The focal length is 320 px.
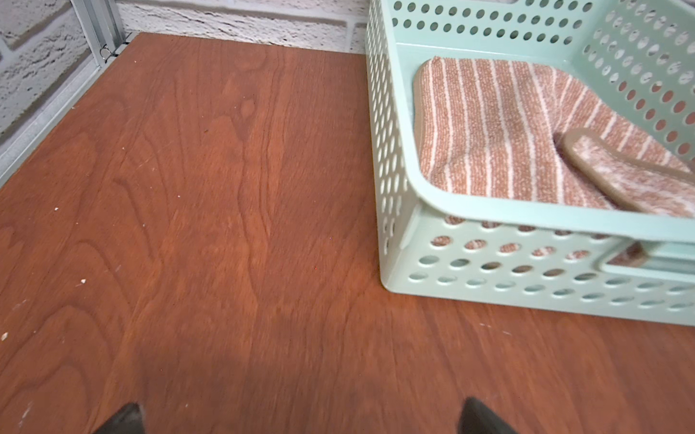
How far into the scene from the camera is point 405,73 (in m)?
0.348

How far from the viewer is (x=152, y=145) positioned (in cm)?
23.9

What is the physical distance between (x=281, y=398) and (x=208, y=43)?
0.344m

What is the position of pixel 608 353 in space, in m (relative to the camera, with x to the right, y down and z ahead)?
(0.137, 0.068, 0.190)

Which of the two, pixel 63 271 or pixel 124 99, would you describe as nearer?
pixel 63 271

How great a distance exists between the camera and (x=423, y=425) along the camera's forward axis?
15.2cm

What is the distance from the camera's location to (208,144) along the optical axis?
24.9 cm

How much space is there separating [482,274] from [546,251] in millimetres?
28

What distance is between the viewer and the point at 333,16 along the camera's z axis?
372mm

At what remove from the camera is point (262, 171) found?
238mm

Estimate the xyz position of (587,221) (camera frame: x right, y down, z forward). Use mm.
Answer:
(82, 2, 125)

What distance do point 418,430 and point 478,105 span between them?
245mm

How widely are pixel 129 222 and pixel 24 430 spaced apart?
11.1cm

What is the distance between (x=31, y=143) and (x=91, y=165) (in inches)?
5.34

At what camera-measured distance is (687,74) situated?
295mm

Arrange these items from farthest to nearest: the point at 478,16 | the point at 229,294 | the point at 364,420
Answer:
the point at 478,16
the point at 229,294
the point at 364,420

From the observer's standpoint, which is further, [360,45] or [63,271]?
[360,45]

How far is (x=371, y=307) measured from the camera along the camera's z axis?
18.4cm

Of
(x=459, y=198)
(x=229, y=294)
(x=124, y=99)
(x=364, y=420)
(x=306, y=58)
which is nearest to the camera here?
(x=459, y=198)

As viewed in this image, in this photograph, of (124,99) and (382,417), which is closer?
(382,417)

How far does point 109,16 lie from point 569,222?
47.2cm

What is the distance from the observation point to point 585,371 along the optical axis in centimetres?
18.2

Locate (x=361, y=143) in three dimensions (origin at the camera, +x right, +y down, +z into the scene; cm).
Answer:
(1.0, -5.7, 27.3)
